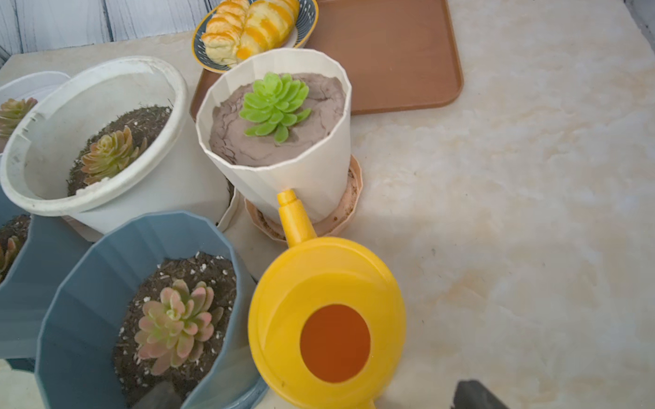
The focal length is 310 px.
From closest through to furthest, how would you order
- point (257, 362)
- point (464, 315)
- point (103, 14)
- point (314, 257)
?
point (257, 362) → point (314, 257) → point (464, 315) → point (103, 14)

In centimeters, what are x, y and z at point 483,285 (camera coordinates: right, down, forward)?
(14.2, 7.0, 29.1)

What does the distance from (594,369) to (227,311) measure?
11.41 inches

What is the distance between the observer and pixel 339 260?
0.191m

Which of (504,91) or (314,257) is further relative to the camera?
(504,91)

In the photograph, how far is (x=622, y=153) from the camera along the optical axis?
0.333m

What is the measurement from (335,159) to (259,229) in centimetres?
13.5

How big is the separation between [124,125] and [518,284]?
1.337 ft

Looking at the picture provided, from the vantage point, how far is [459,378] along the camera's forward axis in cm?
26.0

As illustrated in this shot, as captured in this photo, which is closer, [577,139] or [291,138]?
[291,138]

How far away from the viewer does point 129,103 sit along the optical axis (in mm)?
325

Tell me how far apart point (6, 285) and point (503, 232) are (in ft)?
1.352

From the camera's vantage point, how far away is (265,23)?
43.0 cm

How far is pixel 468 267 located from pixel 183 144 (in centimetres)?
27.5

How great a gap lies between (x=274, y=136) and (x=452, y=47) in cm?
30.8

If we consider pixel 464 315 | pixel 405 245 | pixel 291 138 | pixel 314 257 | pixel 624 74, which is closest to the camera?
pixel 314 257

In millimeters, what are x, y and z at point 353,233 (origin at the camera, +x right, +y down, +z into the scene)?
(27, 29, 332)

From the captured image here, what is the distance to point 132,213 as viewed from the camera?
252 mm

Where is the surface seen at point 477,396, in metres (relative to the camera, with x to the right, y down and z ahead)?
(0.039, 0.047, 0.083)

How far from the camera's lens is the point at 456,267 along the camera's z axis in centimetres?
30.1

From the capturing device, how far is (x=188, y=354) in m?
0.210

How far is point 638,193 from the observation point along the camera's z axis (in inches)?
12.26

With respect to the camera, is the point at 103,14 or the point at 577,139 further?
the point at 103,14
